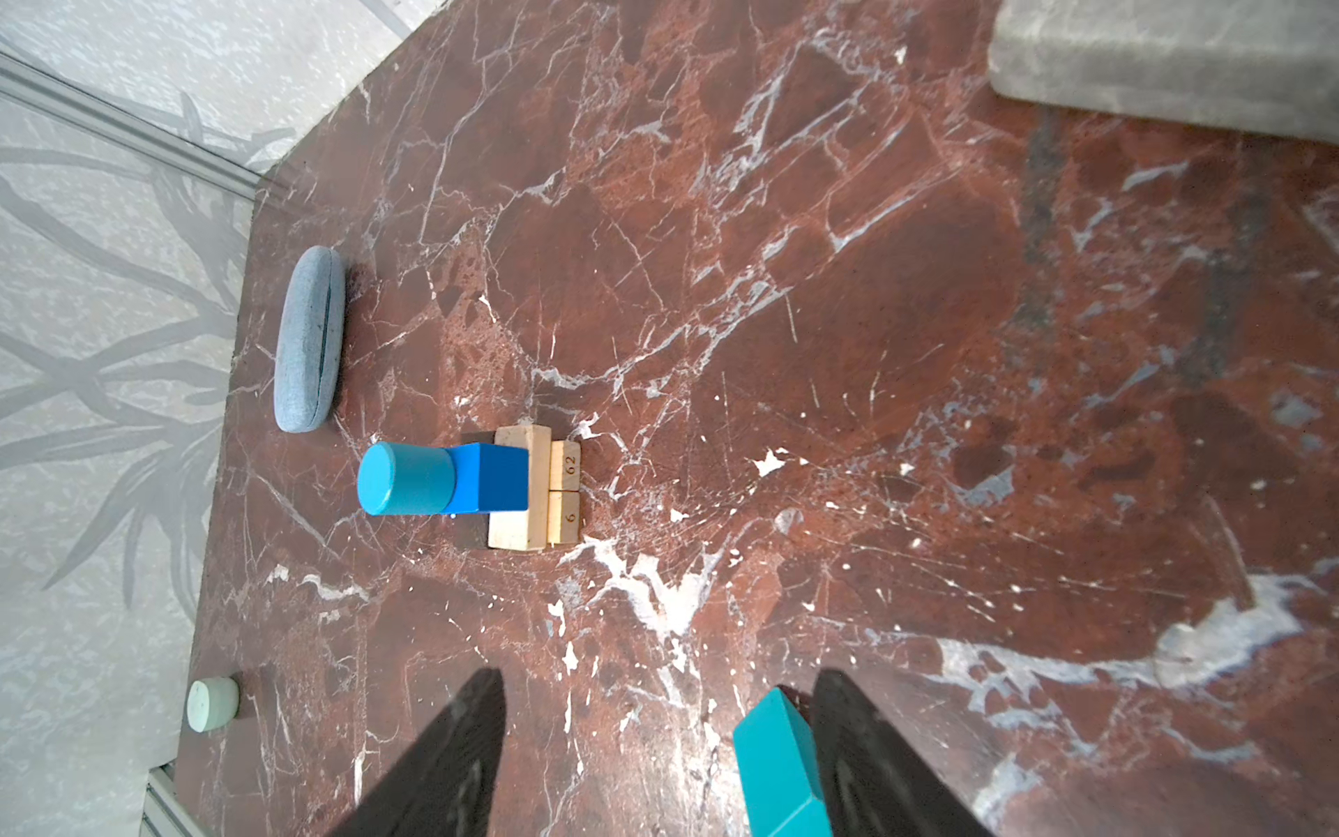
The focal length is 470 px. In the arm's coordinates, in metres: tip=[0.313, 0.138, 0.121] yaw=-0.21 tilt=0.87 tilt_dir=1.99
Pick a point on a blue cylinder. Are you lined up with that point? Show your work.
Blue cylinder: pixel (406, 475)
Going straight down, the gripper lands at: (809, 608)
Error right in the picture: about -0.140 m
Error up in the picture: about 0.050 m
Picture right, in the arm's axes = (cos(yaw), sin(yaw)) = (cos(-0.21), sin(-0.21)) = (0.978, -0.208)
Picture up, in the arm's axes = (-sin(yaw), cos(yaw)) = (0.208, 0.978)
Move = error right * picture right + error up * picture up = -0.140 * (0.978, -0.208) + 0.050 * (0.208, 0.978) = (-0.127, 0.078) m
Target = tip + move = (0.313, 0.138) + (-0.127, 0.078) = (0.186, 0.216) m
Distance to move = sqrt((-0.127)^2 + 0.078^2) = 0.149 m
Lined up (within 0.02 m)? 0.149 >= 0.02, so no
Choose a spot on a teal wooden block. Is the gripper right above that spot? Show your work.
Teal wooden block: pixel (774, 739)
Going straight down, the gripper lands at: (809, 608)
Error right in the picture: about -0.012 m
Error up in the picture: about -0.043 m
Picture right, in the arm's axes = (cos(yaw), sin(yaw)) = (cos(-0.21), sin(-0.21)) = (0.978, -0.208)
Picture up, in the arm's axes = (-sin(yaw), cos(yaw)) = (0.208, 0.978)
Move = error right * picture right + error up * picture up = -0.012 * (0.978, -0.208) + (-0.043) * (0.208, 0.978) = (-0.021, -0.040) m
Target = tip + move = (0.313, 0.138) + (-0.021, -0.040) = (0.292, 0.098) m
Distance to move = sqrt((-0.021)^2 + (-0.040)^2) = 0.045 m
Lined up (within 0.02 m)? 0.045 >= 0.02, so no
